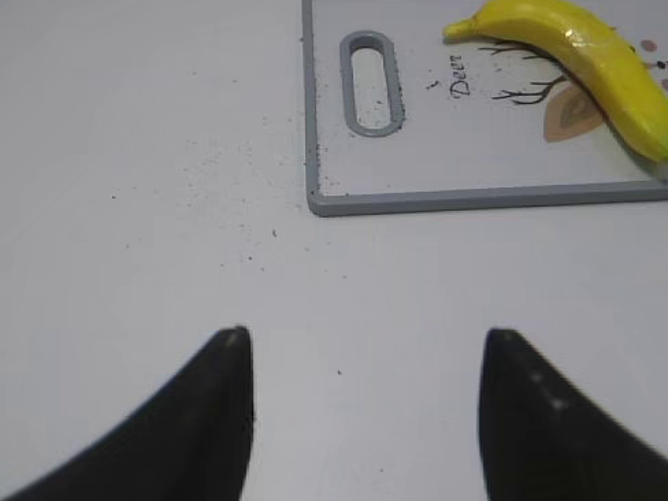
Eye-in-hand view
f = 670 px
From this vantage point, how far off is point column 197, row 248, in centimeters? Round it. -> That's 41 centimeters.
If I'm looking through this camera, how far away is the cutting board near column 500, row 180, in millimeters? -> 417 millimeters.
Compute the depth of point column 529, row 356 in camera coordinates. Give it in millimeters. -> Roughly 107 millimeters from the viewpoint.
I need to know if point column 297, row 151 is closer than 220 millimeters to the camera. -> Nope
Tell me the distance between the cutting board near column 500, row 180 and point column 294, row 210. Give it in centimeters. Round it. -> Approximately 13 centimeters.
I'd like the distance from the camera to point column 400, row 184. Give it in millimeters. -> Depth: 421 millimeters.
